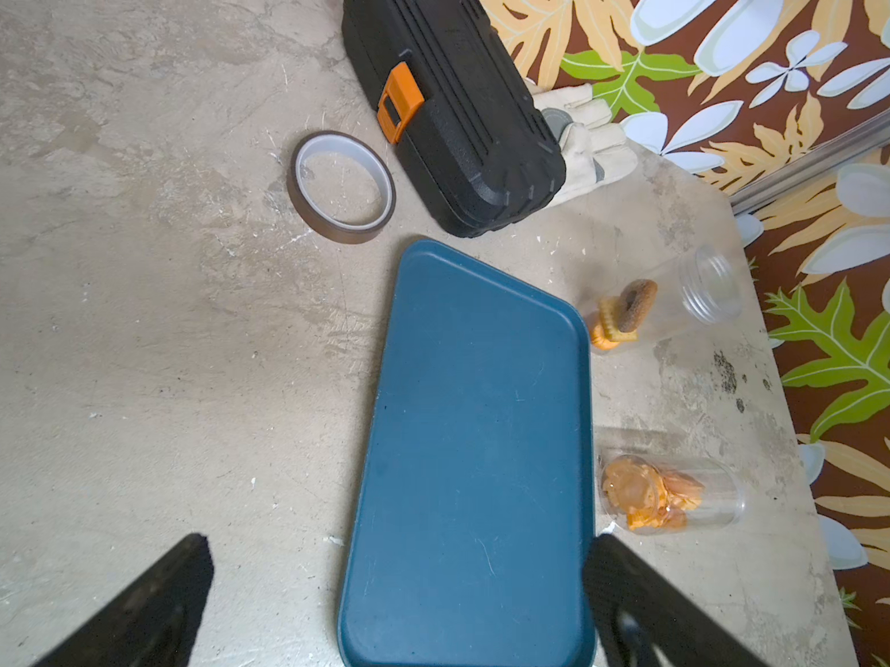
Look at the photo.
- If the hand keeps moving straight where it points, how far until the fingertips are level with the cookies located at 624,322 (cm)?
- 27.9cm along the approach axis.
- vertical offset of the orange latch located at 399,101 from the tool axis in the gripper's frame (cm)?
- Shift 11.0cm up.
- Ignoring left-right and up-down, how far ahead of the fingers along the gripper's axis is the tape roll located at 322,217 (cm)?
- Close to 24.6cm.
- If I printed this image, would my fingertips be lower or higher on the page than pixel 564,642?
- In the image, the fingertips appear higher than pixel 564,642.
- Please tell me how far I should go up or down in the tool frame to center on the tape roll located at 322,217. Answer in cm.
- Shift 3.3cm up.
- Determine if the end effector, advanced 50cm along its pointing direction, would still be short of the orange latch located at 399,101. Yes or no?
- No
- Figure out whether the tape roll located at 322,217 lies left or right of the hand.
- Going by the photo, left.
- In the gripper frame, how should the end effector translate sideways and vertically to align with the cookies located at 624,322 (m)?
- It's 0.218m right and 0.066m down in the gripper's frame.
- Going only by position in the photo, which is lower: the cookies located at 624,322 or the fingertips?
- The fingertips are lower in the photo.
